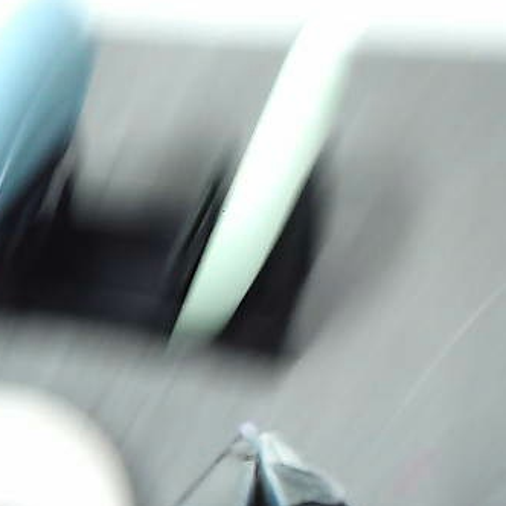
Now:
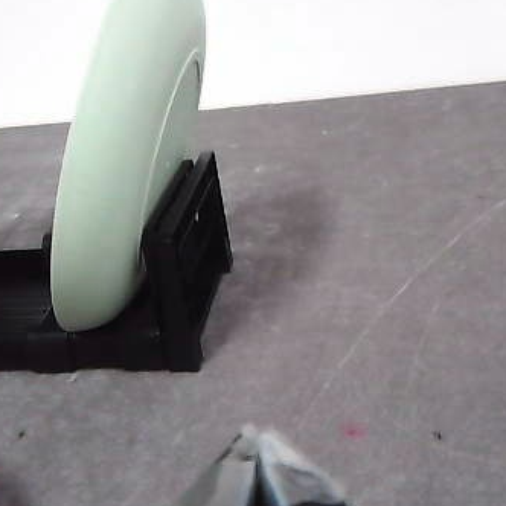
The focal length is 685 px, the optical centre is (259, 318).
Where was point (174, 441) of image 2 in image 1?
hidden
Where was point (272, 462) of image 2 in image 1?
on the gripper
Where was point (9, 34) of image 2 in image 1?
out of view
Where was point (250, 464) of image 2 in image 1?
on the gripper
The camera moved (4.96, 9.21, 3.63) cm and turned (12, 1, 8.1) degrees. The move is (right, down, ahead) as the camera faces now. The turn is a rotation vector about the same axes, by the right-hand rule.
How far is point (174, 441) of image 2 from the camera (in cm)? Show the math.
Same point in image 1: hidden, so can't triangulate
Depth by eye ≈ 31.8 cm
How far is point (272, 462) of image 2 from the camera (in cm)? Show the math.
Same point in image 1: it moves with the camera, so can't triangulate
Depth by eye ≈ 11.3 cm
